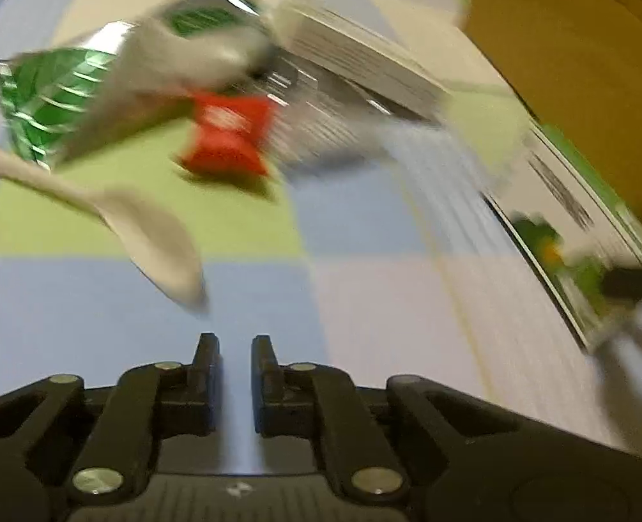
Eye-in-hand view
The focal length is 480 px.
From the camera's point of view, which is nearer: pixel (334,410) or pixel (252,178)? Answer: pixel (334,410)
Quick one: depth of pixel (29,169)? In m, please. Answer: 0.19
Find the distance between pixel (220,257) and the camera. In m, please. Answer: 0.20
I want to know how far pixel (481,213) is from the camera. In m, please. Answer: 0.27
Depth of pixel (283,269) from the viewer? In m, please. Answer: 0.21
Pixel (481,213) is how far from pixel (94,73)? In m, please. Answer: 0.23
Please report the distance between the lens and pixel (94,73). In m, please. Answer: 0.21
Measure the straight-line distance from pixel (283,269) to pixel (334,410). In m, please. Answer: 0.13
